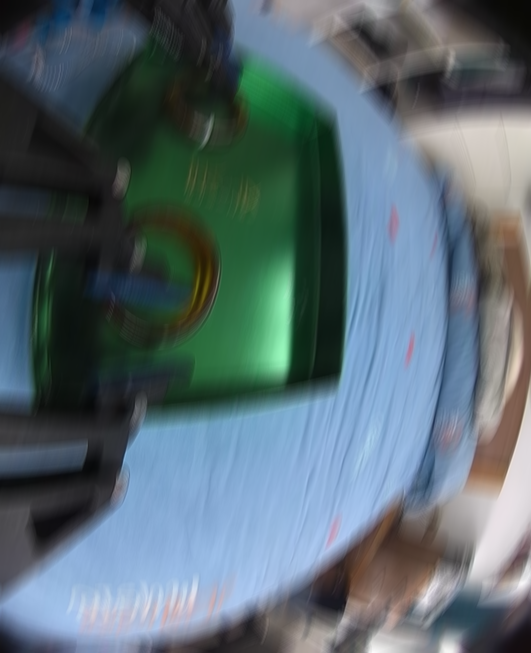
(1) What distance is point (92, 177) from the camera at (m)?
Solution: 0.052 m
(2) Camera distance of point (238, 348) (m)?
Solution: 0.181 m
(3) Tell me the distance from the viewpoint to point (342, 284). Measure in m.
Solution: 0.209 m
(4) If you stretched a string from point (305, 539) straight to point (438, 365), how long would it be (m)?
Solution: 0.740 m
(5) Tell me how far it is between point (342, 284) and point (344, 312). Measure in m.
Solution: 0.025 m
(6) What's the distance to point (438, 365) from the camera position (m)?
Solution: 0.704 m
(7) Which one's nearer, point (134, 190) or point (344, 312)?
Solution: point (134, 190)
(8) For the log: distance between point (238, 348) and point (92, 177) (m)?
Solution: 0.146 m
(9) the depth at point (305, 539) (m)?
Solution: 0.281 m
